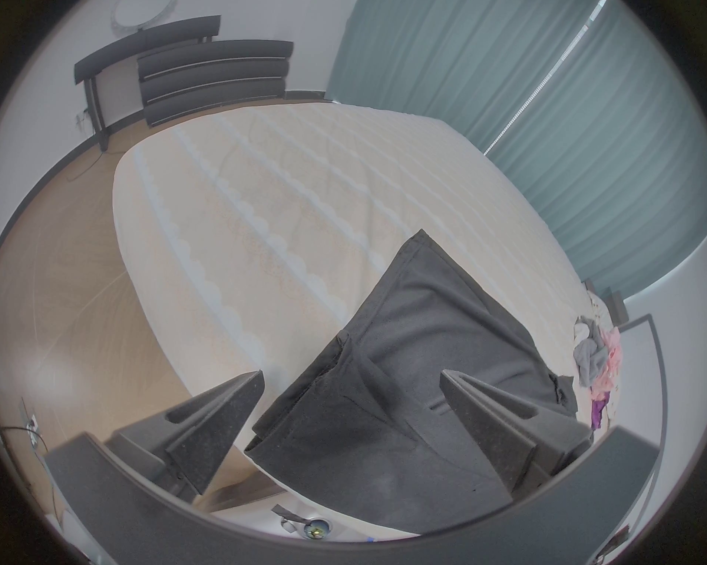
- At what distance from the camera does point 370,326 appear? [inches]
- 6.9in
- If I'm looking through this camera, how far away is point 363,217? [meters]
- 0.241m
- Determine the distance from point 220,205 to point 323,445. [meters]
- 0.250m
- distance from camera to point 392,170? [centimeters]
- 32.8cm
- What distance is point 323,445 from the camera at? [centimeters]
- 11.5cm
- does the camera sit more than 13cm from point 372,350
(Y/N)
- Y
